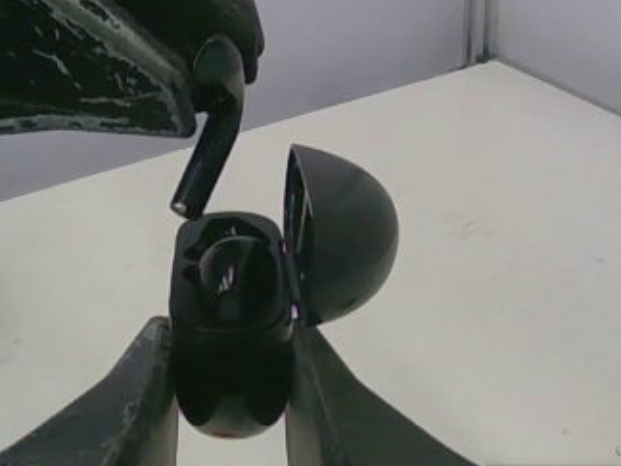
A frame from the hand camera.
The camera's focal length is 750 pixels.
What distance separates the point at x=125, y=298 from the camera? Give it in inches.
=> approximately 21.5 inches
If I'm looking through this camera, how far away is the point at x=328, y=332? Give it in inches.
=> approximately 19.7 inches
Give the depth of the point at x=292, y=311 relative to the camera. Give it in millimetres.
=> approximately 125 millimetres
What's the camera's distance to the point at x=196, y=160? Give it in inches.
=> approximately 5.3 inches
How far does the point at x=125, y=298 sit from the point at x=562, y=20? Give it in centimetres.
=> approximately 54.6 centimetres
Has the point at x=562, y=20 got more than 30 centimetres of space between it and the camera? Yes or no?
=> yes
